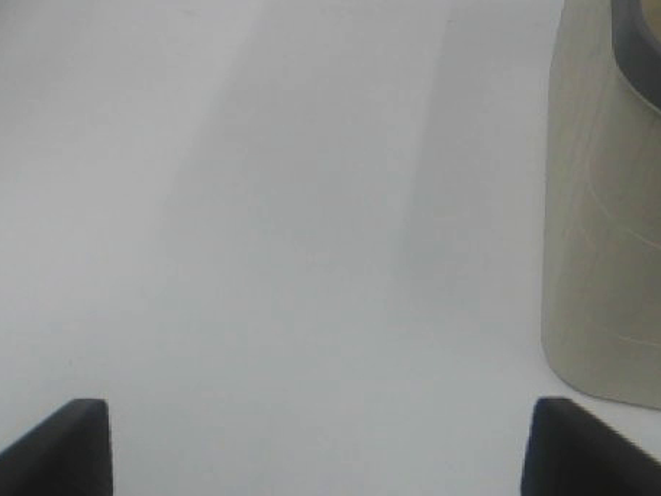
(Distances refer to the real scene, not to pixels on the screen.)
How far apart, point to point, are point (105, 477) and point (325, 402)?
about 275 mm
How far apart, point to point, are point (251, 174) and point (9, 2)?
about 298 mm
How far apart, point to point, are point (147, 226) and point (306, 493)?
about 202 mm
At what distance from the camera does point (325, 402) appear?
about 385 mm
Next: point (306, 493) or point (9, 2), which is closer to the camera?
point (306, 493)
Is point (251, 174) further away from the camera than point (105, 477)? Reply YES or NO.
YES
